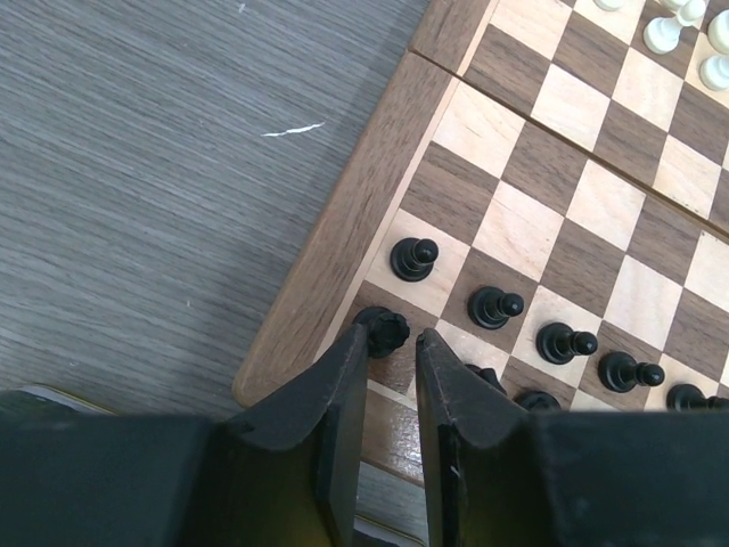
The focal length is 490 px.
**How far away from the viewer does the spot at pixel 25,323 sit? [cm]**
About 17.6 centimeters

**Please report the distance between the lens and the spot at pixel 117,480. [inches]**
About 1.3 inches

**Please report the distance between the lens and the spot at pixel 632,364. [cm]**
About 17.6 centimeters

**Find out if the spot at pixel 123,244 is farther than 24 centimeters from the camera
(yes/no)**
No

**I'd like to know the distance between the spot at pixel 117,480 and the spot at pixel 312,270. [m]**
About 0.139 meters

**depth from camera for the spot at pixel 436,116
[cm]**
About 18.6 centimeters

